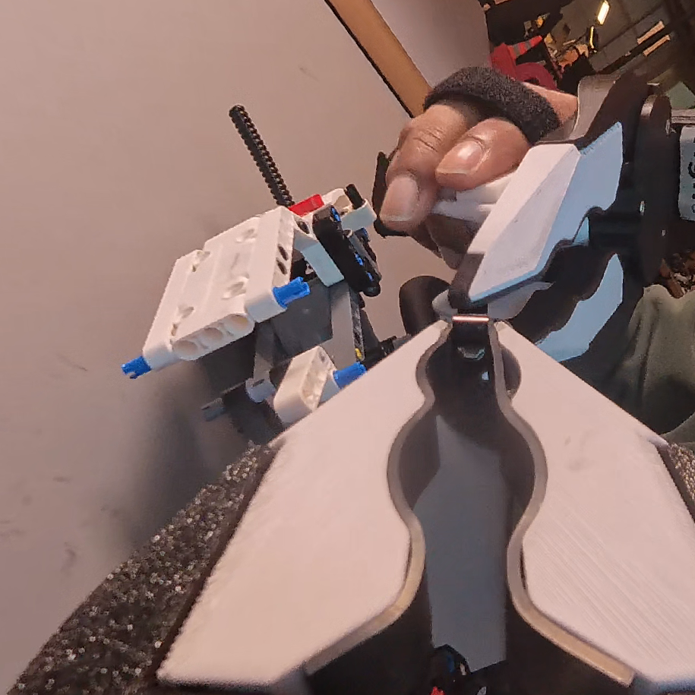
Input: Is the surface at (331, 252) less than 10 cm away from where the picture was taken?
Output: No
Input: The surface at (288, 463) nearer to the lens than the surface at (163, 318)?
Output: Yes
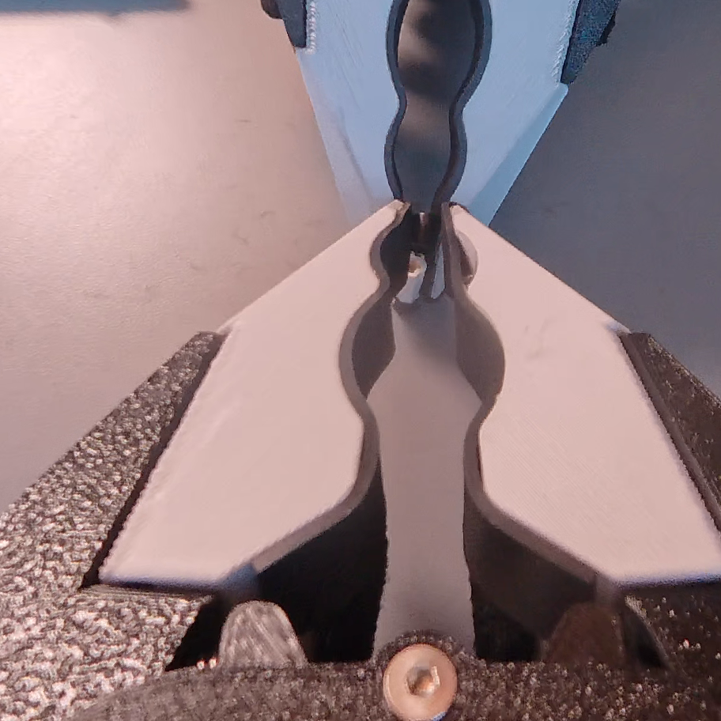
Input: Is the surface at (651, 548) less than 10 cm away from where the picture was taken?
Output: Yes
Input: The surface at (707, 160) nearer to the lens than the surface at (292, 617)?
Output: No
